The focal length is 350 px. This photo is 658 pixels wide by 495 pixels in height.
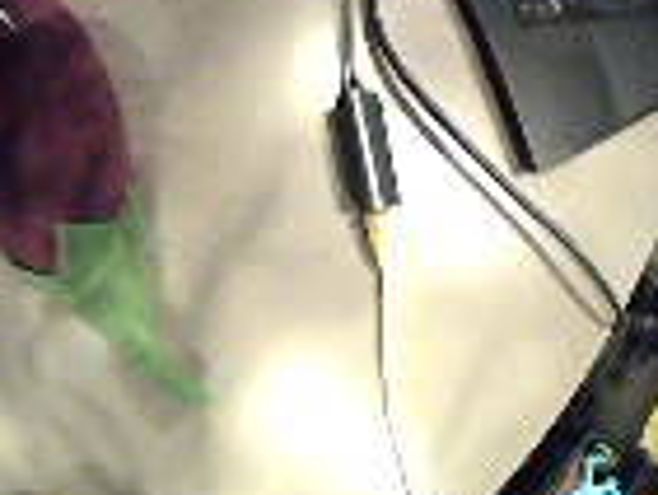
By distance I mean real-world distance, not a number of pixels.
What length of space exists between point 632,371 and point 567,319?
1.416m

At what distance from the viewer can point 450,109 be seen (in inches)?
7.62

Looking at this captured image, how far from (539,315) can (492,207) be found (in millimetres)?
85

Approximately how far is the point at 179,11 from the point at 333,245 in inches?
6.05

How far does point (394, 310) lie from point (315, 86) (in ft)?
0.423

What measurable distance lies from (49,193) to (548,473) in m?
1.136

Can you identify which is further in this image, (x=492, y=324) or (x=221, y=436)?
(x=492, y=324)

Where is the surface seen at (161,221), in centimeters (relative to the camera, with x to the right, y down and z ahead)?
(-8.4, -1.2, 16.5)

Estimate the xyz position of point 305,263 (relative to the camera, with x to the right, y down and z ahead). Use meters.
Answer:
(-0.012, 0.009, 0.182)

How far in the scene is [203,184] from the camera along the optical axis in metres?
0.168

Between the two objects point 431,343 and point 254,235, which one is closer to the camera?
point 254,235

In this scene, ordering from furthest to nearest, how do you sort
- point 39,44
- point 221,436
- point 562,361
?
point 562,361 → point 221,436 → point 39,44

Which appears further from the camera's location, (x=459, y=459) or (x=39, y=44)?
(x=459, y=459)

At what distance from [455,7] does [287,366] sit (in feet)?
0.799

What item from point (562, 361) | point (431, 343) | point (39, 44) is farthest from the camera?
point (562, 361)

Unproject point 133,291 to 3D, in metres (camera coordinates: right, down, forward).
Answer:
(-0.078, 0.019, 0.129)

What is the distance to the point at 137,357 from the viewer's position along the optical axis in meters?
0.137

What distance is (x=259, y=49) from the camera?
0.169 metres

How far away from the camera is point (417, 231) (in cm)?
19.5

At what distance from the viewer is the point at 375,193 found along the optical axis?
169 millimetres

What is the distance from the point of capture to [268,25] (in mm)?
168

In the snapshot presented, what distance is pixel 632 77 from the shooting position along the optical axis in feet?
0.706

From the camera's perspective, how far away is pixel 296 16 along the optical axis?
171 mm
